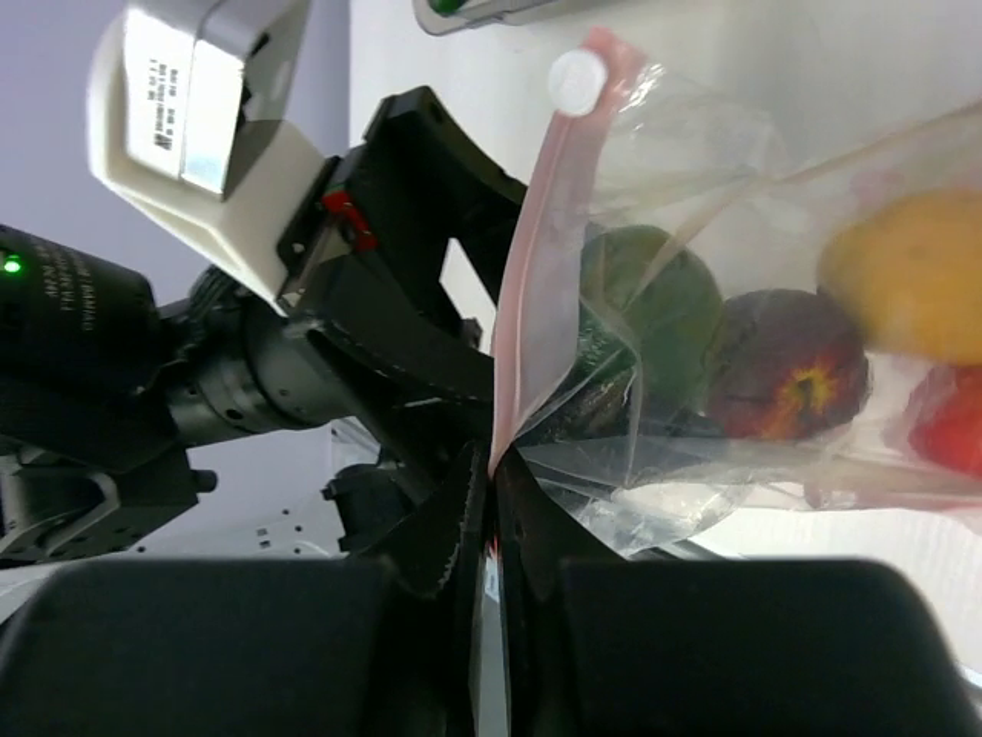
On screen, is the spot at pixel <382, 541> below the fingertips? Yes.
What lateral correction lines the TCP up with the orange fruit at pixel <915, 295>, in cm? Right 17.4 cm.
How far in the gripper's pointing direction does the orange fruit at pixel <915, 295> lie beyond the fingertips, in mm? 100 mm.
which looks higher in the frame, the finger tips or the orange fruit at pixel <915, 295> The orange fruit at pixel <915, 295>.
